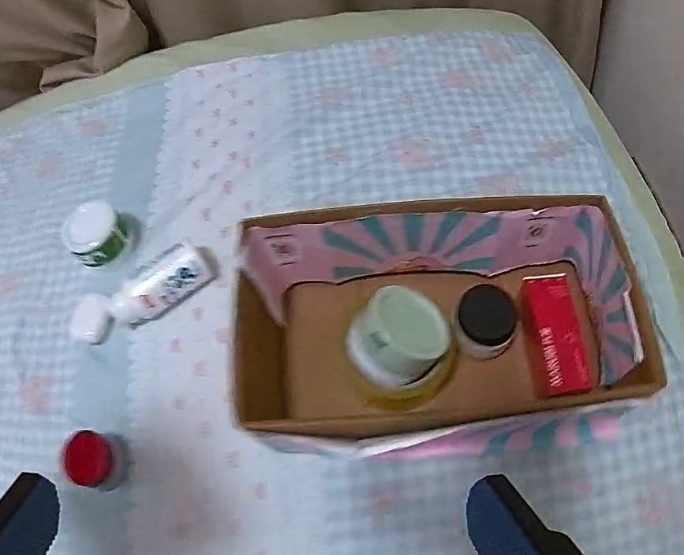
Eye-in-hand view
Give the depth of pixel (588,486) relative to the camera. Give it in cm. Somewhere near 33.8 centimetres.
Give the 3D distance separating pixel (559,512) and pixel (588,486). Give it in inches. Straight line: 1.3 inches.
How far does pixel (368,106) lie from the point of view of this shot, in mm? I'd estimate 574 millimetres.
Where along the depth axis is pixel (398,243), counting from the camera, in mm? That's 411 millimetres.
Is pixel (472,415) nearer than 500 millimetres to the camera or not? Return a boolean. True
